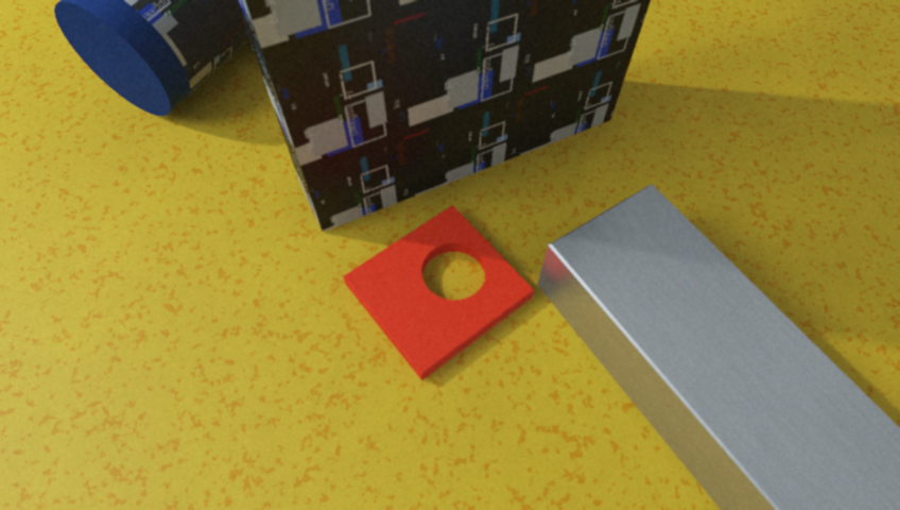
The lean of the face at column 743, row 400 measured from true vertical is 90 degrees.
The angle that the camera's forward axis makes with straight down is 30 degrees.
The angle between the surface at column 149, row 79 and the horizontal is 90 degrees.
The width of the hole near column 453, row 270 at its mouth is 1.2 inches.
